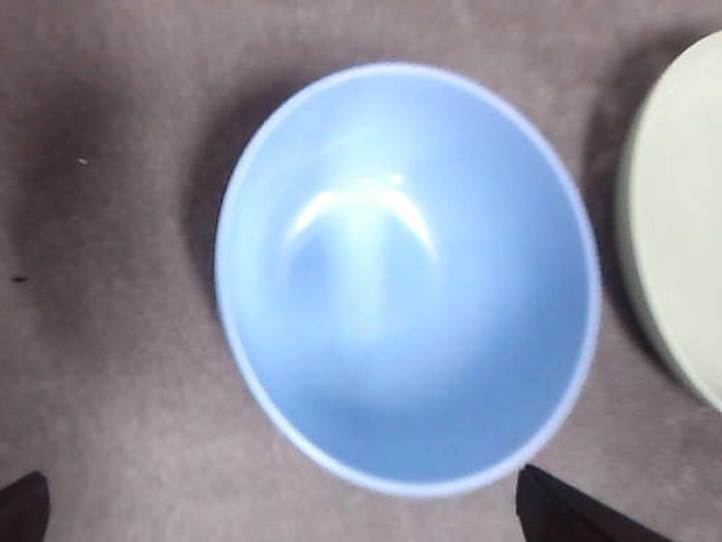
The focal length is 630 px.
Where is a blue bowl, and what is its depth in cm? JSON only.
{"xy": [407, 263], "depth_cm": 25.7}
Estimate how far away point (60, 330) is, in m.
0.219
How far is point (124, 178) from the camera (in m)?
0.231
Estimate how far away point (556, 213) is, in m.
0.233
